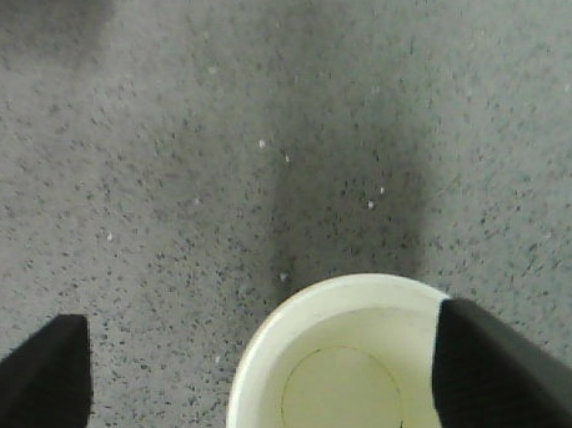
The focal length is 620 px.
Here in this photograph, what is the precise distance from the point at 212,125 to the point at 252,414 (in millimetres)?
195

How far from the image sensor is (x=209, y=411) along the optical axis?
0.305 metres

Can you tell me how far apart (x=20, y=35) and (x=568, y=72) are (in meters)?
0.324

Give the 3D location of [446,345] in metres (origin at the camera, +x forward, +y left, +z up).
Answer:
(0.116, -0.029, -0.024)

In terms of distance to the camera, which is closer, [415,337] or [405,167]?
[415,337]

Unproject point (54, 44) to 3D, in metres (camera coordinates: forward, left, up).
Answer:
(0.366, 0.140, 0.103)

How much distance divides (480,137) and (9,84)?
0.274m

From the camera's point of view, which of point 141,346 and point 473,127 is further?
point 473,127

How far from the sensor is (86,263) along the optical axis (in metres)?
0.326

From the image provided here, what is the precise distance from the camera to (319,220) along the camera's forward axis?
333 millimetres

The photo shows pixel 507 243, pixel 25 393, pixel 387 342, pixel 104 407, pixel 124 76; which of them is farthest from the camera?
pixel 124 76

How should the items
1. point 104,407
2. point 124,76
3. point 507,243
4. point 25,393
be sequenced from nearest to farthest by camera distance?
point 25,393 < point 104,407 < point 507,243 < point 124,76

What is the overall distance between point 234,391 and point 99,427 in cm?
15.0

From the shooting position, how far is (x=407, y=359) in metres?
0.272

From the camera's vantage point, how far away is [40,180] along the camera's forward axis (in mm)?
340

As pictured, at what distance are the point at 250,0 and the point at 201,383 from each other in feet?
0.744

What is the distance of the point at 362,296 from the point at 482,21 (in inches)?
9.30

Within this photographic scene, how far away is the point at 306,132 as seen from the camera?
0.348m

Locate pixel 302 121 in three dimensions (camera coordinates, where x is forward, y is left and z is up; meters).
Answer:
(0.350, -0.010, 0.053)

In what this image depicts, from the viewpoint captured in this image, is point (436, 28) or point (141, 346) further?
point (436, 28)

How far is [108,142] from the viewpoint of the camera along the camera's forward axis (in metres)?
0.346

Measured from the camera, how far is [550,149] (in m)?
0.345

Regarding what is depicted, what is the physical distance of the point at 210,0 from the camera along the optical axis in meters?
0.375
